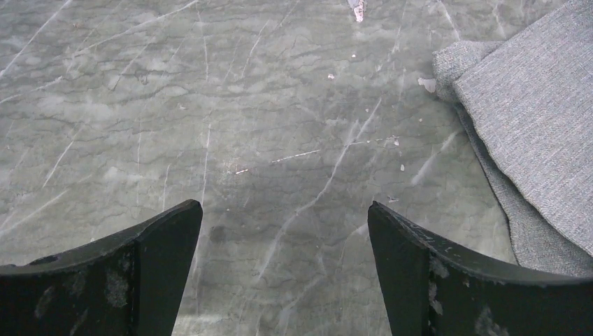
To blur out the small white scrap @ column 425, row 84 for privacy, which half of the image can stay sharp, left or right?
Left
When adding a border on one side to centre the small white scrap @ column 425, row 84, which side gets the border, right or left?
Right
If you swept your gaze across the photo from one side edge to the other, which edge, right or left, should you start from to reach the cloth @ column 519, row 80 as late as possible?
Left
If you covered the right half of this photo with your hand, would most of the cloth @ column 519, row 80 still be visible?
No
